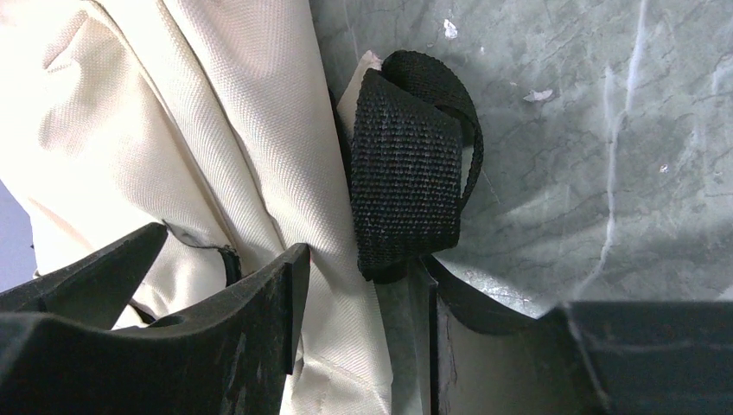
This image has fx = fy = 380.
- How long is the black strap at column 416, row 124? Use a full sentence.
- Lengthwise, the black strap at column 416, row 124 comes in at around 6.5 centimetres.
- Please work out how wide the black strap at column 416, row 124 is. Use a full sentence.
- Edge to edge, the black strap at column 416, row 124 spans 4.3 centimetres.
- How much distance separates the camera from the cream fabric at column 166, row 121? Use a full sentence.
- In this image, the depth of the cream fabric at column 166, row 121 is roughly 14.9 centimetres.
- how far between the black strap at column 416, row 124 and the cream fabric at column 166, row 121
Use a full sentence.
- distance from the black strap at column 416, row 124 to the cream fabric at column 166, row 121 is roughly 10.4 centimetres
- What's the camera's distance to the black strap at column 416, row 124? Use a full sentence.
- Relative to the camera, the black strap at column 416, row 124 sits at a depth of 10.8 centimetres.
